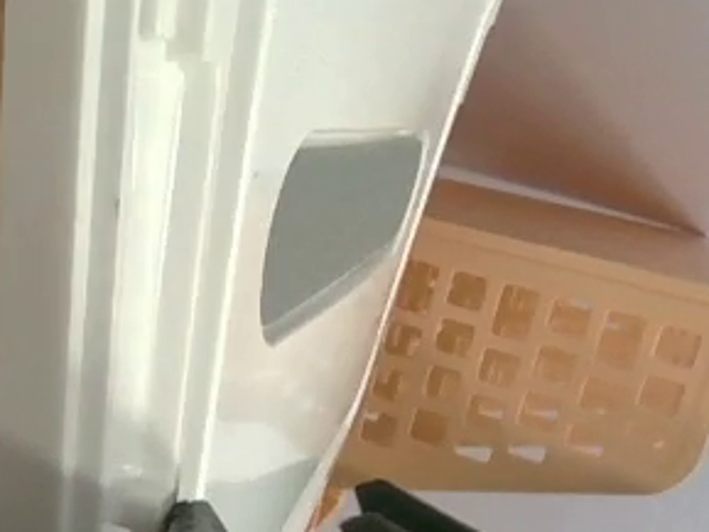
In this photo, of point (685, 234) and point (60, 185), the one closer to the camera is point (60, 185).
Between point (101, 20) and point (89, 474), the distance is 49 mm.
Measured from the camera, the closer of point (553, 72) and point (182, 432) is point (182, 432).
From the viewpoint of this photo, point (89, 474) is 115 mm away.
